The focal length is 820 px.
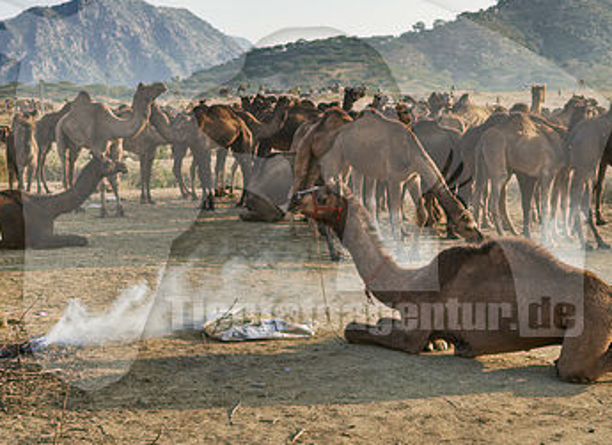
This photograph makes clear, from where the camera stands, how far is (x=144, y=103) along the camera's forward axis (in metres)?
17.8

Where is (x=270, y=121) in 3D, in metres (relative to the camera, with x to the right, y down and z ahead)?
(-0.77, -2.20, 17.81)

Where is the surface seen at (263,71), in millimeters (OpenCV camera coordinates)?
(-745, -2633, 14253)

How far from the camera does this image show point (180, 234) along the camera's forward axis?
575 inches

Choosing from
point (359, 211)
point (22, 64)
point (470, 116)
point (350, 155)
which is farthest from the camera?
point (470, 116)

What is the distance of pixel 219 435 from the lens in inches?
224

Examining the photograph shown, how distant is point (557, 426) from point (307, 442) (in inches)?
71.2

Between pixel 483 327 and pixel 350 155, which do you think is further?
pixel 350 155

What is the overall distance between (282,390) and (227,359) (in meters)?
1.02

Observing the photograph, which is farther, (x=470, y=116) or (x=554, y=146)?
(x=470, y=116)

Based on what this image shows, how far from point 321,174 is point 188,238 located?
2.94 m

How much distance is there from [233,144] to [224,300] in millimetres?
9185

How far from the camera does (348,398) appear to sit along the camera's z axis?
6.42 meters

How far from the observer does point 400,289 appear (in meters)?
7.38

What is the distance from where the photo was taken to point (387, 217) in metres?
16.1

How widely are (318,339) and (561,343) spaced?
2359 mm

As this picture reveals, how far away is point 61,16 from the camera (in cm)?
1010

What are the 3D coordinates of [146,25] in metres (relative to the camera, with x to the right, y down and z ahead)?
(-2.20, -2.71, 11.23)

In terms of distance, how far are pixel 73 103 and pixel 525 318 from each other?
13711mm

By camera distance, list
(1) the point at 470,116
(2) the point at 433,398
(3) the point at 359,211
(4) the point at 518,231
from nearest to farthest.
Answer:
(2) the point at 433,398
(3) the point at 359,211
(4) the point at 518,231
(1) the point at 470,116

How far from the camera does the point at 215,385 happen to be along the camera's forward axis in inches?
264

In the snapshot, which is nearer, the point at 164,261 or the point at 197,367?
the point at 197,367

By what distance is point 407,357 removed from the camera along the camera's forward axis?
7.39 metres
